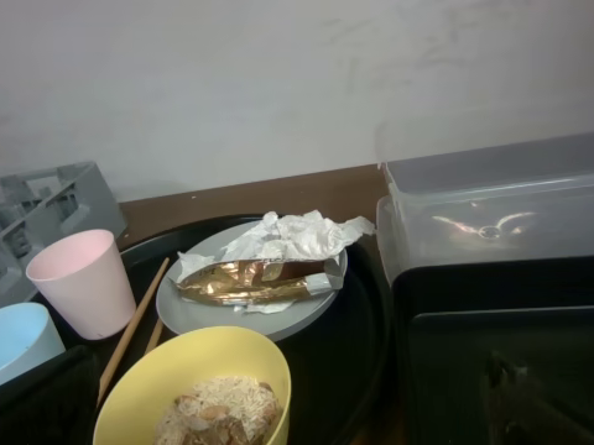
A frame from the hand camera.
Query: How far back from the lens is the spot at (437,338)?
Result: approximately 30.8 centimetres
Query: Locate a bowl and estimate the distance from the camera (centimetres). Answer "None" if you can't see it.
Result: (204,359), 29.1 centimetres
